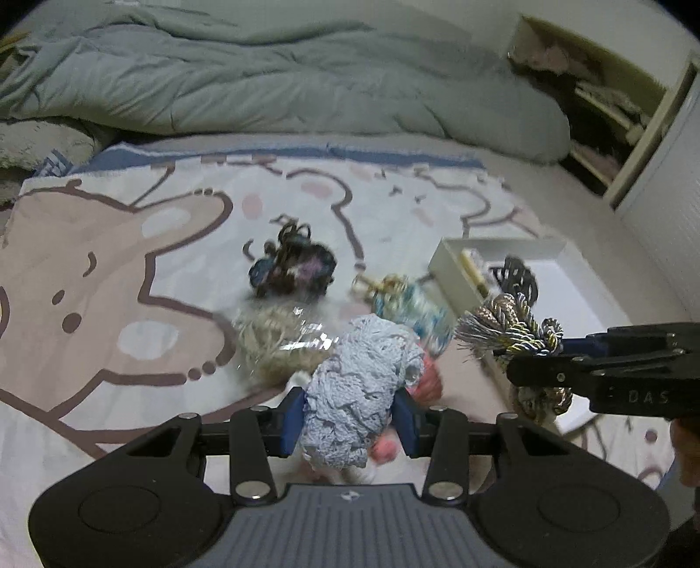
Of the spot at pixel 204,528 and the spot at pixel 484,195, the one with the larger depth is the spot at pixel 484,195.
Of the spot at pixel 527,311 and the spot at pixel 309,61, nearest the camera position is the spot at pixel 527,311.
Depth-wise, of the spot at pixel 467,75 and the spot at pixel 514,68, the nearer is the spot at pixel 467,75.
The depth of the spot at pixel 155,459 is 6 cm.
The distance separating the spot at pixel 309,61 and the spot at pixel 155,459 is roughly 96 cm.
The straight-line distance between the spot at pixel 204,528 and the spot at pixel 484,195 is 69 cm.
